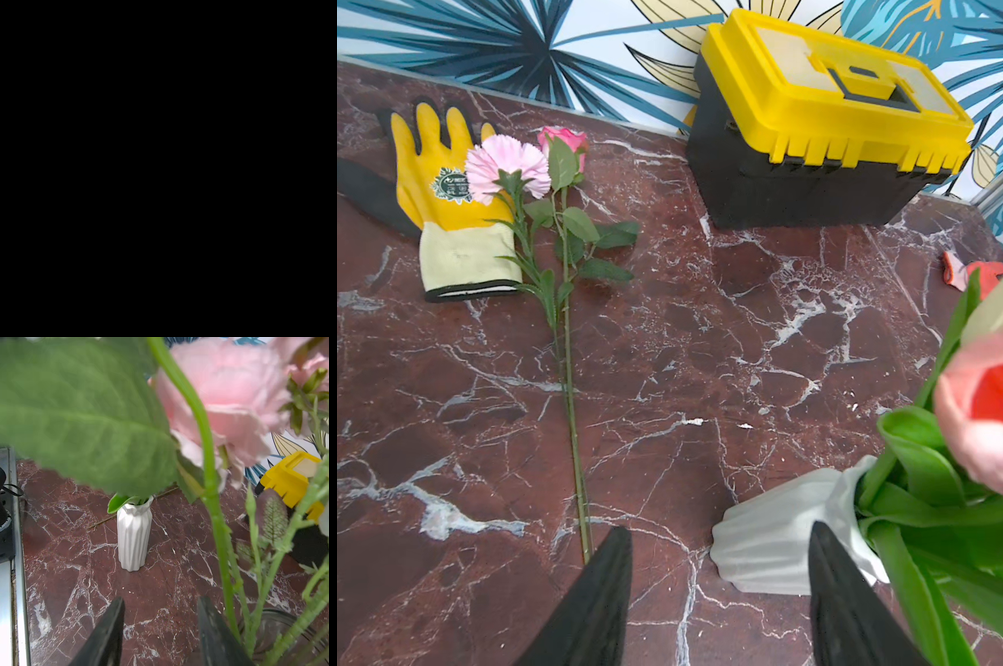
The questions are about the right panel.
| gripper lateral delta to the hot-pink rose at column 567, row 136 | 162mm left |
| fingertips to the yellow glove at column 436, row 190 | 272mm left, then 24mm up, then 322mm forward |
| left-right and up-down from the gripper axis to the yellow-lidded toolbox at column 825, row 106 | 108mm right, then 91mm up |
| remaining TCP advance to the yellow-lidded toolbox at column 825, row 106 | 376mm |
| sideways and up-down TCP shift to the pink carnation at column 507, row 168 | 203mm left, then 42mm up |
